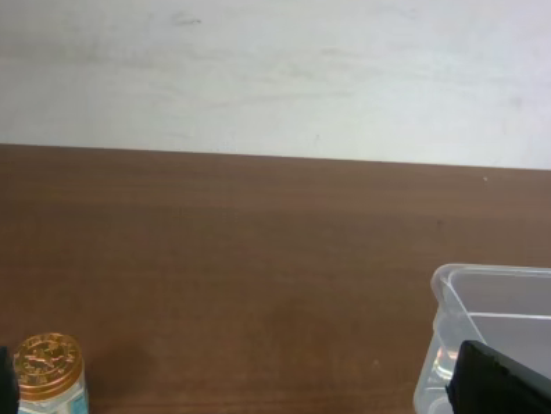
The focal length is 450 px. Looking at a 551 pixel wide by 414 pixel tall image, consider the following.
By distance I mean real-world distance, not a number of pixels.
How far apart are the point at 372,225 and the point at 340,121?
188 mm

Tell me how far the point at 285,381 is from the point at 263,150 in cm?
38.4

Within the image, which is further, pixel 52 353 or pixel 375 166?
pixel 375 166

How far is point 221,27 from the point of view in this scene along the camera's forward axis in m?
0.549

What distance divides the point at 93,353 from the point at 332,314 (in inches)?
7.28

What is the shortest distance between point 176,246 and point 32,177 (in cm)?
22.0

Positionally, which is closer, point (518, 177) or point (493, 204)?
point (493, 204)

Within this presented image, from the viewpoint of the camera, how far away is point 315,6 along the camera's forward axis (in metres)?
0.553

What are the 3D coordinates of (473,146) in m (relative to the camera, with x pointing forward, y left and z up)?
(0.672, -0.284, 0.087)

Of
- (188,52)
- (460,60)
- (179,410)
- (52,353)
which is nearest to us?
(52,353)

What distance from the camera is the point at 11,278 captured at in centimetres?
35.5

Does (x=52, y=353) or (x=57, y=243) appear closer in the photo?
(x=52, y=353)

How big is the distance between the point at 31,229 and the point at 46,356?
0.224 meters

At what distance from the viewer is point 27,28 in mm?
516

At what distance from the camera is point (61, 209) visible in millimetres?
454

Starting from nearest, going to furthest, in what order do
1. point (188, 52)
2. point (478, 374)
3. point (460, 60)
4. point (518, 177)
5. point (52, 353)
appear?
point (478, 374) < point (52, 353) < point (188, 52) < point (460, 60) < point (518, 177)

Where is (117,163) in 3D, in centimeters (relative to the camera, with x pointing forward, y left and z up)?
(56.4, 20.3, 5.6)

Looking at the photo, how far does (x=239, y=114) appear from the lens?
60.4 centimetres

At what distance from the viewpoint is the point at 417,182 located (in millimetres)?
614

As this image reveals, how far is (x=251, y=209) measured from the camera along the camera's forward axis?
1.642 ft

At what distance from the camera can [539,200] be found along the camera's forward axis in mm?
604

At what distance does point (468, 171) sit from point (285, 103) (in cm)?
28.4

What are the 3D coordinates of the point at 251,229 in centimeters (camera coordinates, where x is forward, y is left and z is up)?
(46.3, 2.5, -2.4)
